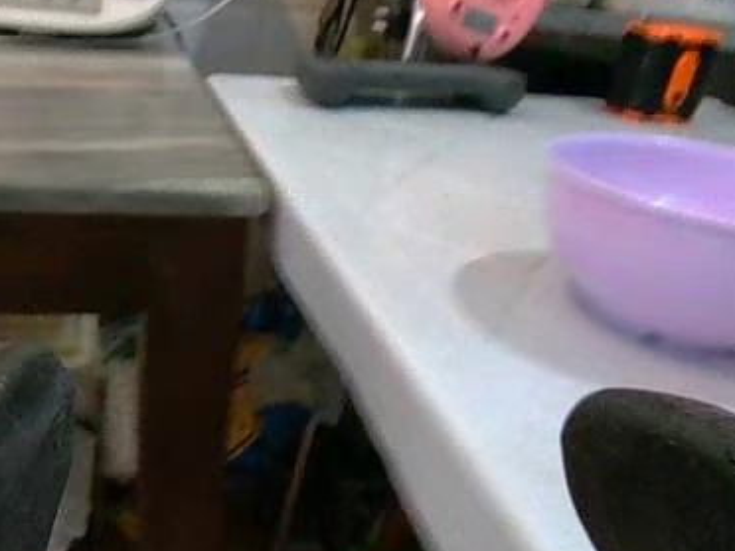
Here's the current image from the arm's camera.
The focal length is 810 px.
**Question:** Now determine: the surface at [518, 338] or the surface at [639, 62], which is farther from the camera?
**Answer:** surface at [639, 62]

**Question:** Work out which of the surface at [192, 26] and the surface at [433, 24] is closer to the camera.
**Answer:** surface at [433, 24]

**Question:** If you measured from the camera, would the surface at [417, 295] or the surface at [155, 311] be closer?
**Answer:** surface at [417, 295]

**Question:** How far away does the surface at [299, 463] sit from the point where this was shot (meters)? No need to be exact.
**Answer:** 0.98

**Question:** Tell me the distance between the surface at [299, 463] and the surface at [192, 26]. (in meters) No need to be exact.
**Answer:** 0.58

